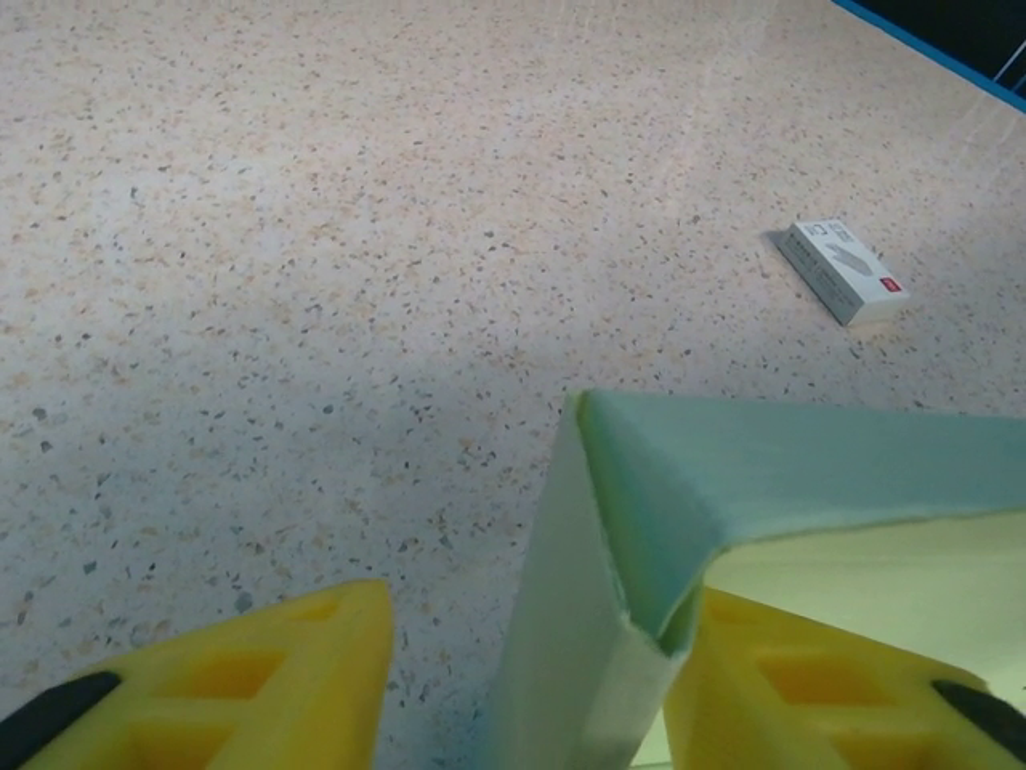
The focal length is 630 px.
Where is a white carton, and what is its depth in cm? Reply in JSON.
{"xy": [845, 270], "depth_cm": 27.8}
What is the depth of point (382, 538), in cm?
17.6
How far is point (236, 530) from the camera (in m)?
0.169
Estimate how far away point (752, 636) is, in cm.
7.2
